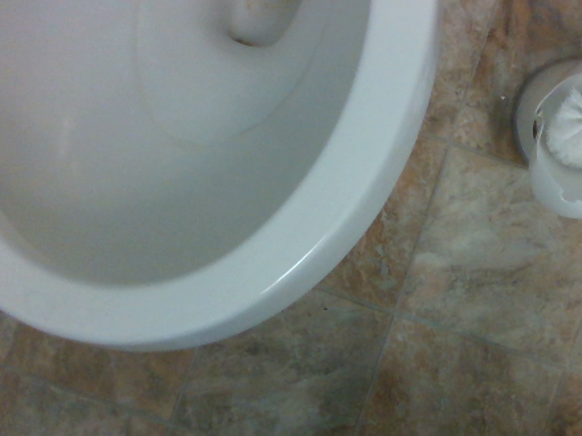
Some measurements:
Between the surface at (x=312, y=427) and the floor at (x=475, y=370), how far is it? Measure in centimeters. 19.0
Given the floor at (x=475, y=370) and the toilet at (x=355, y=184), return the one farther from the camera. floor
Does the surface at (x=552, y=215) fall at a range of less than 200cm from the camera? yes
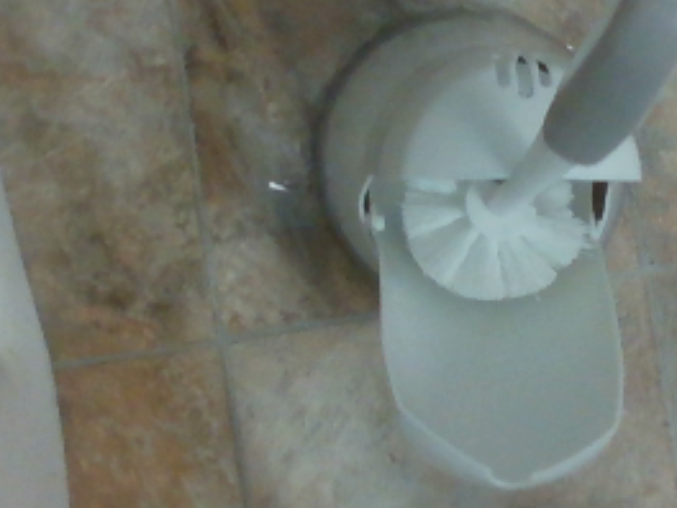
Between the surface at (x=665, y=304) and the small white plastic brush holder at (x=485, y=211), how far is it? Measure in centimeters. 16.0
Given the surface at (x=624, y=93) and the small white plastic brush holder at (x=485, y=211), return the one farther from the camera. small white plastic brush holder at (x=485, y=211)
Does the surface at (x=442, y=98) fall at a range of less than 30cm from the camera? no
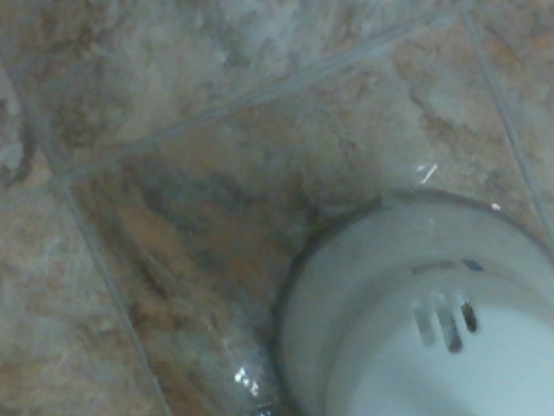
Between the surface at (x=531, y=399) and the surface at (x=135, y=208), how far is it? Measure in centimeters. 24.0
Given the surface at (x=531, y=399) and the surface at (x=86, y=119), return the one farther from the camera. surface at (x=86, y=119)
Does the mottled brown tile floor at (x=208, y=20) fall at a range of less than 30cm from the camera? no
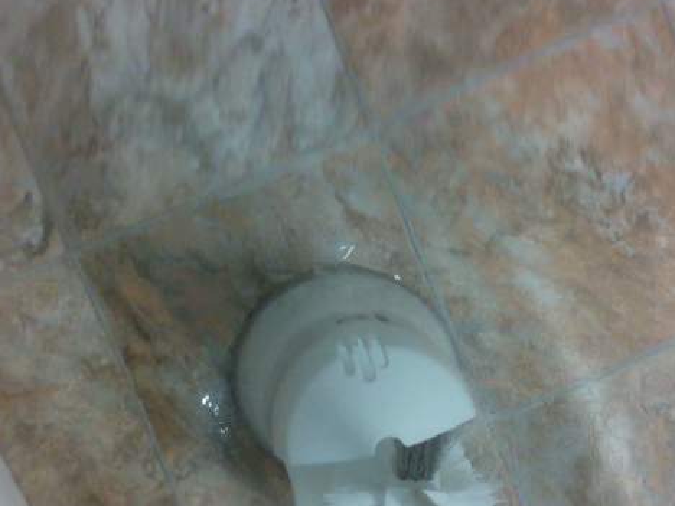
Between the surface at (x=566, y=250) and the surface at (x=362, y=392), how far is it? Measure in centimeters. 23.2
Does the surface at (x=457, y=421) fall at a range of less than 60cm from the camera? yes
